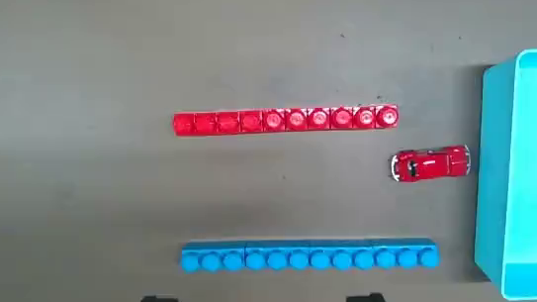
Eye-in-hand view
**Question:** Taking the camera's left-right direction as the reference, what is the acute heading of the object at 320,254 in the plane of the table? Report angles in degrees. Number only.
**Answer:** 2

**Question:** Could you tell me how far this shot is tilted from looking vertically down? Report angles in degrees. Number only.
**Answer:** 7

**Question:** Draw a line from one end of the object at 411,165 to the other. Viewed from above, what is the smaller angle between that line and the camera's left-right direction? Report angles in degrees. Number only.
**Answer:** 7

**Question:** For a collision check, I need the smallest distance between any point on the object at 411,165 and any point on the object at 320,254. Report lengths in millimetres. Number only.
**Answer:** 86

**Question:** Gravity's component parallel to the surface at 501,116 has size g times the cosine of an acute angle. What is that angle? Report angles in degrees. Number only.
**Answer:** 6

